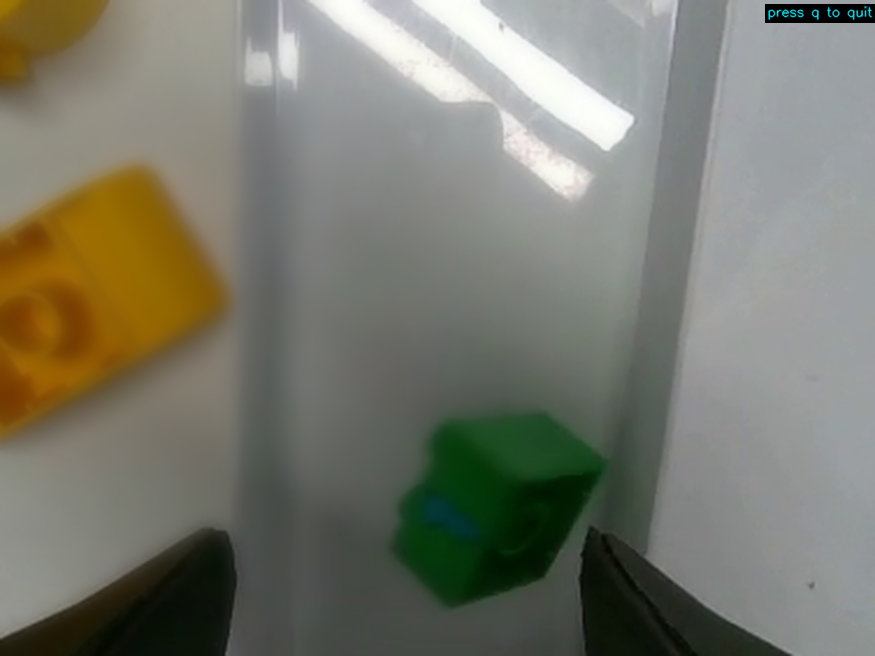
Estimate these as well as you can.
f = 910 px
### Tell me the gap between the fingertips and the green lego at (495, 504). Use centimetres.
2 cm

